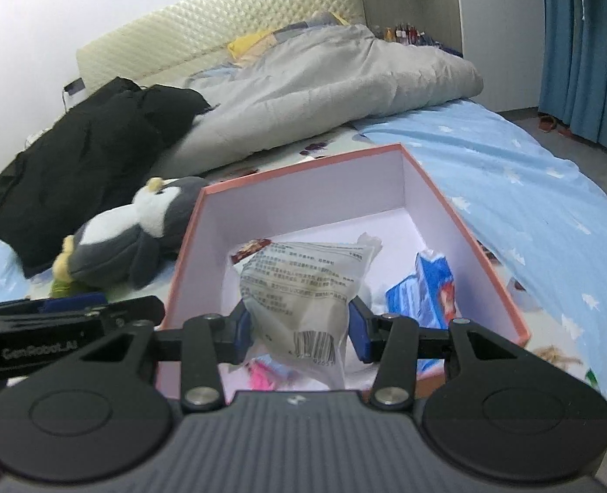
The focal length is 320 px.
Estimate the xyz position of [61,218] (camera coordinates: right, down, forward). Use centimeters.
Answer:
(-53.9, -5.3, 57.3)

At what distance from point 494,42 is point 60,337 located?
2.100 metres

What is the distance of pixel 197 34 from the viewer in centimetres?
150.8

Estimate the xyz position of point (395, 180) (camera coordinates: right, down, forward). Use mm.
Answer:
(141, -100, 471)

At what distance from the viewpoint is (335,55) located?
98.1 cm

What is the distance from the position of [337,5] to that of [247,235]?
5.550ft

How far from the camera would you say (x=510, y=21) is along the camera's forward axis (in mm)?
1239

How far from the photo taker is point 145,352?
7.3 cm

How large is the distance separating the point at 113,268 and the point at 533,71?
2.372 metres

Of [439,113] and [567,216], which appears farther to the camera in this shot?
[439,113]

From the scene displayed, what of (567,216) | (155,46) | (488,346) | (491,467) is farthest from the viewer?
(155,46)

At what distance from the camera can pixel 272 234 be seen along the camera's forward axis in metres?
0.524

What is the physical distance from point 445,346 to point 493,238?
40.6cm

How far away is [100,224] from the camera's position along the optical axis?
0.474m

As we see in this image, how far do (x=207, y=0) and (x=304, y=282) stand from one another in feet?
6.454

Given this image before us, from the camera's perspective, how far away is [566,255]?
1.161ft

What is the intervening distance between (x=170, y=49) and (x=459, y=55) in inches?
65.49

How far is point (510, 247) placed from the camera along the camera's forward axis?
0.392m

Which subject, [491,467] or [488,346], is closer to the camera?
[491,467]

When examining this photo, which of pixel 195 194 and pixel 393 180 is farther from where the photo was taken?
pixel 195 194

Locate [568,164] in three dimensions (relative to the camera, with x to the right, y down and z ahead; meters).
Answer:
(0.556, -0.159, 0.492)

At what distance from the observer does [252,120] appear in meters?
0.651

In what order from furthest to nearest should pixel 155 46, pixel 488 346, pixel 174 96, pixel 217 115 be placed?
pixel 155 46, pixel 217 115, pixel 174 96, pixel 488 346
